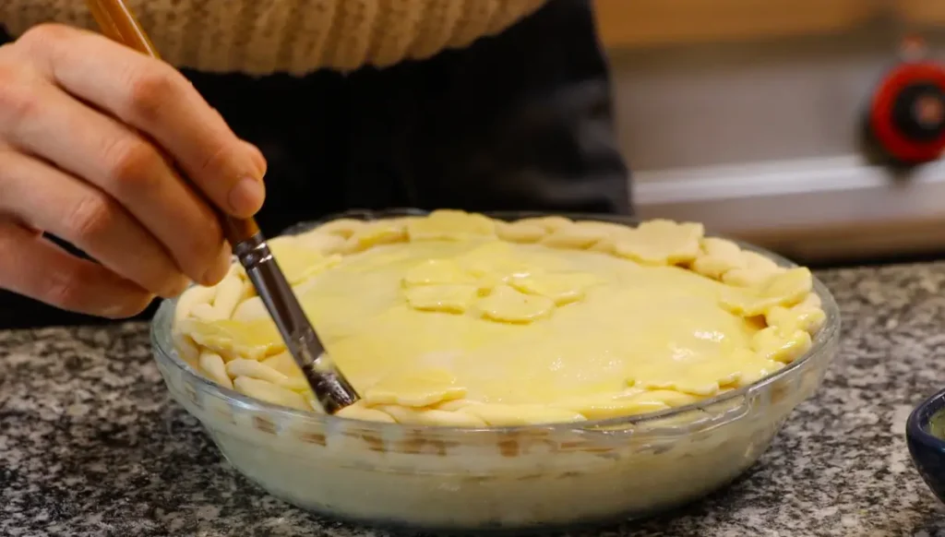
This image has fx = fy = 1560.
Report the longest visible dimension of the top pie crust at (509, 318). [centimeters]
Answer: 25.1 cm
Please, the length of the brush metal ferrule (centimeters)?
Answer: 6.8 cm
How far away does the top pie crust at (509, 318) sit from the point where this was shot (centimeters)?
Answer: 60.0 cm
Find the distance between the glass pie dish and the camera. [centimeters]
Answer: 50.5 cm
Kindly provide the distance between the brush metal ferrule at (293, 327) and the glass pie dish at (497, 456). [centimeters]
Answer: 9.4 cm
